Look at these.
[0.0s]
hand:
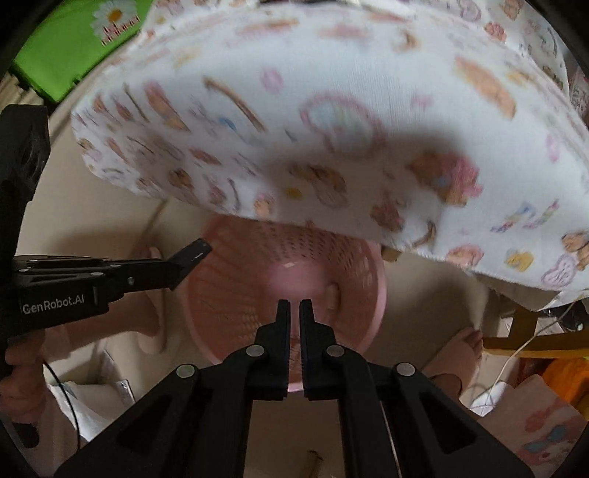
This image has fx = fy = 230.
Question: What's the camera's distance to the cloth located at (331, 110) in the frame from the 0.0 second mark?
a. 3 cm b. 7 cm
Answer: b

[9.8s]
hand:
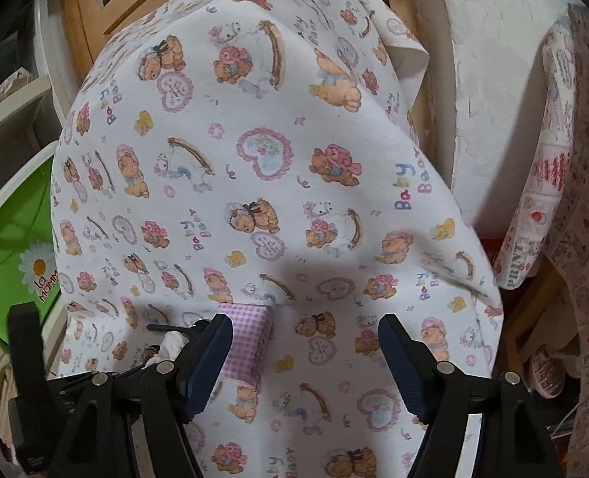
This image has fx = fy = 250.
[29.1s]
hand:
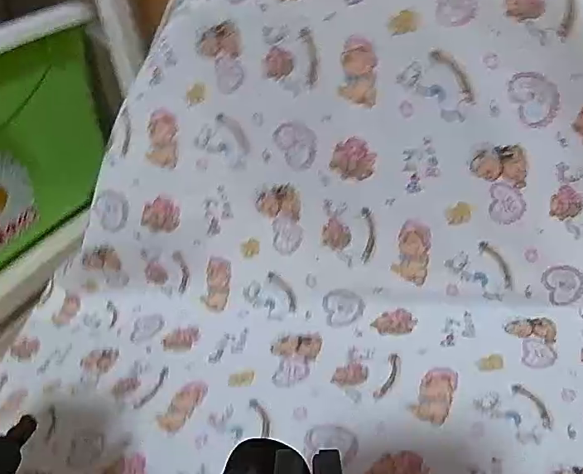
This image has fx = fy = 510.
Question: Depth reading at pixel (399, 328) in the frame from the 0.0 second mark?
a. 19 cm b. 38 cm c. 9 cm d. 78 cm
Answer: b

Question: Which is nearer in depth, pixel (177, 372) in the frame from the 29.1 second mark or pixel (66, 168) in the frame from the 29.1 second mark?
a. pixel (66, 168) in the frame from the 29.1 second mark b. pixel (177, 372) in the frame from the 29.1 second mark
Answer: b

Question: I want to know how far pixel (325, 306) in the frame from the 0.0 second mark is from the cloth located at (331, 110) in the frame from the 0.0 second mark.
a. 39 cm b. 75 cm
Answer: a

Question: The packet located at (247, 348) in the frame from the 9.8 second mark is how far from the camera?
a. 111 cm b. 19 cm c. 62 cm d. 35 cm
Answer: b

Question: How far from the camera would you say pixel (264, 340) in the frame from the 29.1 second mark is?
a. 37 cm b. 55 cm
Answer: a

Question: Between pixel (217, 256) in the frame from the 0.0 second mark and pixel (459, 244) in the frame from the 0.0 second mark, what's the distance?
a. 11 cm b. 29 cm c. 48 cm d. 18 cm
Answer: b

